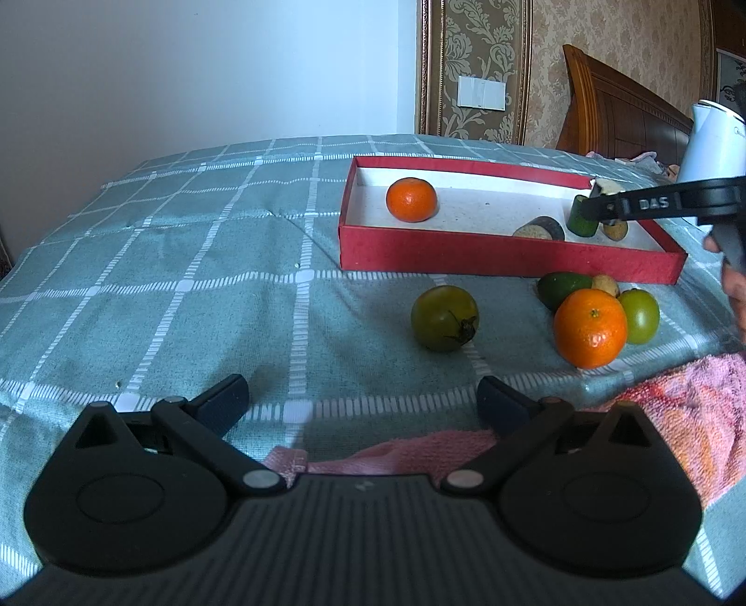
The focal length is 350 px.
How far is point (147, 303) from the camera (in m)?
0.210
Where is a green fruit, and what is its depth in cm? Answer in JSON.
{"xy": [641, 306], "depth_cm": 16.2}
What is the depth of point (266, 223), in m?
0.304
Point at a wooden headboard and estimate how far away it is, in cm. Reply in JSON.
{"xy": [615, 119], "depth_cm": 98.3}
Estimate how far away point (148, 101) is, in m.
0.646
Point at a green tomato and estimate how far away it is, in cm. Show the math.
Pixel: (444, 314)
Endpoints: (410, 318), (478, 318)
Apparent span = 478 - 410 = 68 px
Real span ~ 3.4 cm
Depth = focal length * real span / apparent span = 350 * 3.4 / 68 = 17.5 cm
